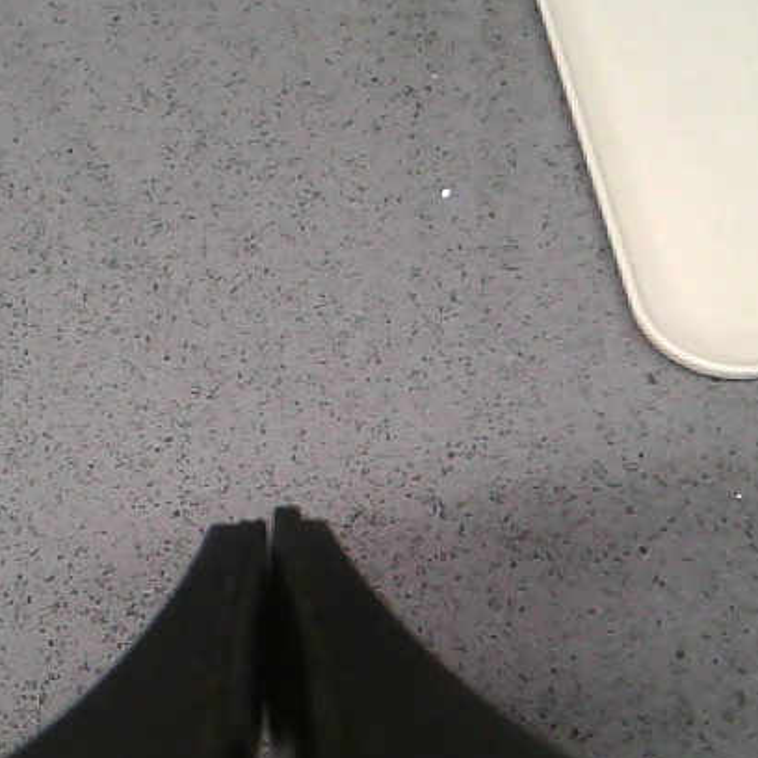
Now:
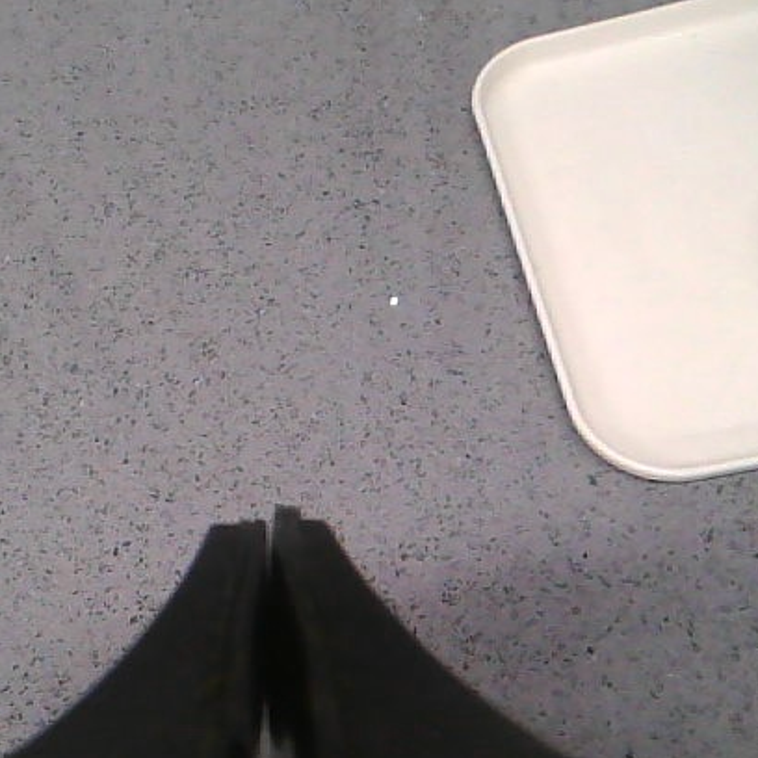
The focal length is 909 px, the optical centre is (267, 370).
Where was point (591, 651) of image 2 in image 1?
[644, 550]
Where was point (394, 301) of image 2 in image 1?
[446, 194]
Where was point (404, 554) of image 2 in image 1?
[451, 453]
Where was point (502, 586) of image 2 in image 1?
[552, 485]
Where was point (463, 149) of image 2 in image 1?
[523, 31]
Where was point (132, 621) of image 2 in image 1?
[175, 514]
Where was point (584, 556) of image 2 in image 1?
[639, 456]
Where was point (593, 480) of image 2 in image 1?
[652, 378]
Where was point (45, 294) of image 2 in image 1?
[82, 187]
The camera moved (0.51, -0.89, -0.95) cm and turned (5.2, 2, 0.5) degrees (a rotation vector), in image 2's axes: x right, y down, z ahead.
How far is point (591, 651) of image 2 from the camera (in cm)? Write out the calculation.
In image 1: (644, 550)
Lens distortion: small
Without the rotation = (644, 550) rotated by (-5.2, -2, -0.5) degrees = (617, 631)
Disparity in x = 617 − 591 = 26 px
Pixels from centre = 617 − 267 = 350 px
Depth = (focal length × move right − pixels from centre × move ahead) ÷ disparity = (909 × 0.51 − 350 × (-0.95)) ÷ 26 = (463.59 − (-332.5)) ÷ 26 = 796.09 ÷ 26 = 30.6 cm
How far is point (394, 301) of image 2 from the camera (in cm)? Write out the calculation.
In image 1: (446, 194)
Lens distortion: small
Without the rotation = (446, 194) rotated by (-5.2, -2, -0.5) degrees = (410, 278)
Disparity in y = 278 − 301 = -23 px
Pixels from centre = 278 − 370 = -92 px
Depth = (focal length × move down − pixels from centre × move ahead) ÷ disparity = (909 × (-0.89) − (-92) × (-0.95)) ÷ (-23) = (-809.01 − 87.4) ÷ (-23) = -896.41 ÷ (-23) = 39.0 cm
